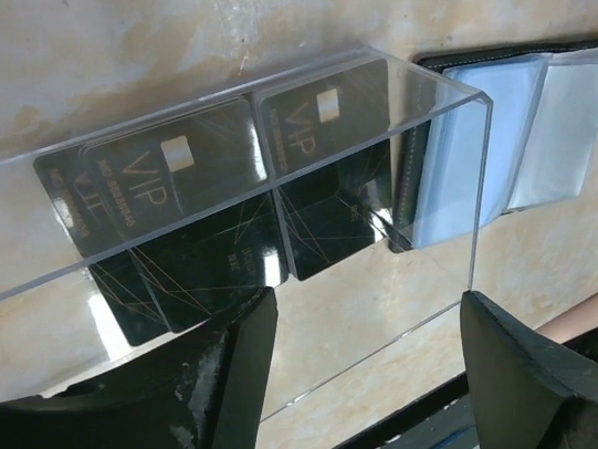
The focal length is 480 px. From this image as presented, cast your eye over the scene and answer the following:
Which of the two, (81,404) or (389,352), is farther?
(389,352)

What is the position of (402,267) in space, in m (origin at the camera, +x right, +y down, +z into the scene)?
(0.060, 0.025, 0.271)

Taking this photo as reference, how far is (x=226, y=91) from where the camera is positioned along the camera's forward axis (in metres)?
0.169

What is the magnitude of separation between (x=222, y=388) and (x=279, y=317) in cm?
14.4

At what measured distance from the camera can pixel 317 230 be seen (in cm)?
20.5

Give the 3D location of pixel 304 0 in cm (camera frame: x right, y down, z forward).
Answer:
(0.2, -7.6, 16.6)

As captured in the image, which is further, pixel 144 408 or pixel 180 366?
pixel 180 366

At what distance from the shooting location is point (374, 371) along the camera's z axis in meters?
0.315

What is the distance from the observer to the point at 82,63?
146 mm

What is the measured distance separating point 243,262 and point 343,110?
0.072 metres

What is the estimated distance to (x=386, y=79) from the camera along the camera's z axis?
6.98 inches

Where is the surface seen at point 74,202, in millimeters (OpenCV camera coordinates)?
(-69, -7, 160)

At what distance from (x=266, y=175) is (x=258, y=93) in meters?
0.031

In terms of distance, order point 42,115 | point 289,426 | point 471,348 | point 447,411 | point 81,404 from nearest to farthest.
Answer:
point 81,404
point 471,348
point 42,115
point 289,426
point 447,411

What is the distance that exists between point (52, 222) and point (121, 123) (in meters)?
0.040

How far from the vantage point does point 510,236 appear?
314mm

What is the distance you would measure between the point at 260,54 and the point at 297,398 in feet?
0.659

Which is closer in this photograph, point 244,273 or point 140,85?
point 140,85

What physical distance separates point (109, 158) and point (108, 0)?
1.77 inches

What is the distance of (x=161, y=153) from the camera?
160mm

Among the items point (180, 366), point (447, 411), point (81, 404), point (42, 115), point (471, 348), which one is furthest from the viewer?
point (447, 411)

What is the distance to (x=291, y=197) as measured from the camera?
0.190 meters

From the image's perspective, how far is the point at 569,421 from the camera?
6.2 cm
